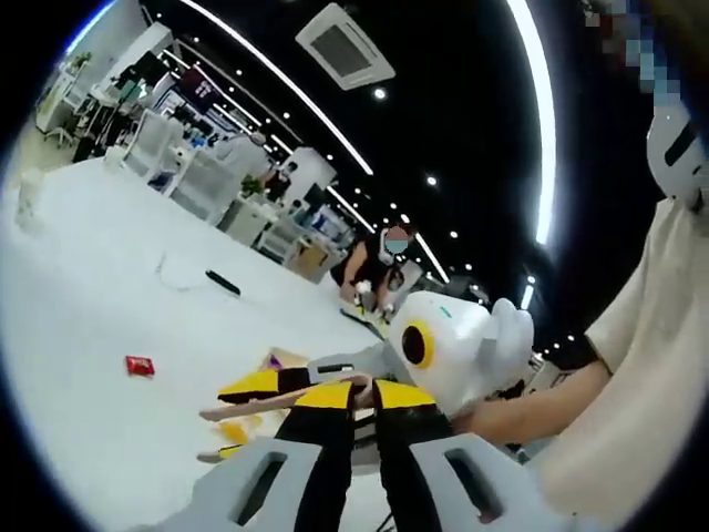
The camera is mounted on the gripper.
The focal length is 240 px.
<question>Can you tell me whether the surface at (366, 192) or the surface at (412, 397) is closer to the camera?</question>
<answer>The surface at (412, 397)</answer>
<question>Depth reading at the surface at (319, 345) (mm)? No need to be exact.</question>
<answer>723mm</answer>
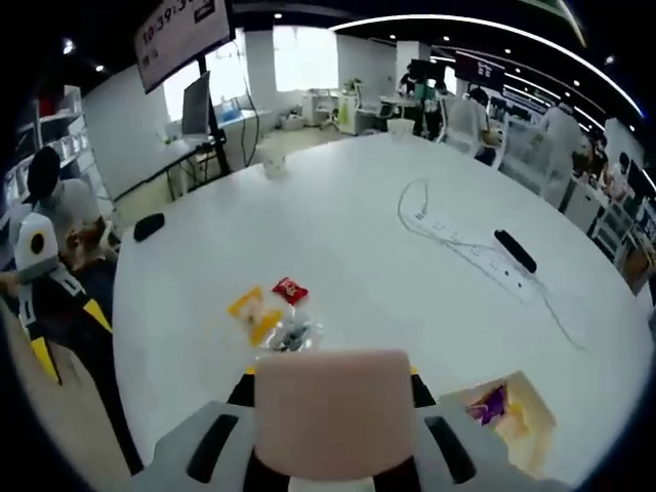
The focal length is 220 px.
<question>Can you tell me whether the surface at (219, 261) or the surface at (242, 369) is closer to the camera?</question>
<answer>The surface at (242, 369)</answer>
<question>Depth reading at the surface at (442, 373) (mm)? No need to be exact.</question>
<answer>190mm</answer>
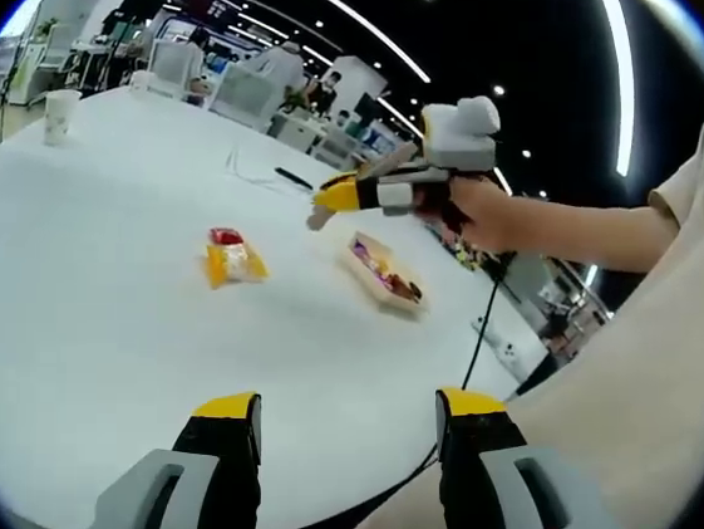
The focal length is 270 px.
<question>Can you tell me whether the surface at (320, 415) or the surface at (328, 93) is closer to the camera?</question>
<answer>The surface at (320, 415)</answer>
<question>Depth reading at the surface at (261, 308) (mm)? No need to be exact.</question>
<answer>272mm</answer>
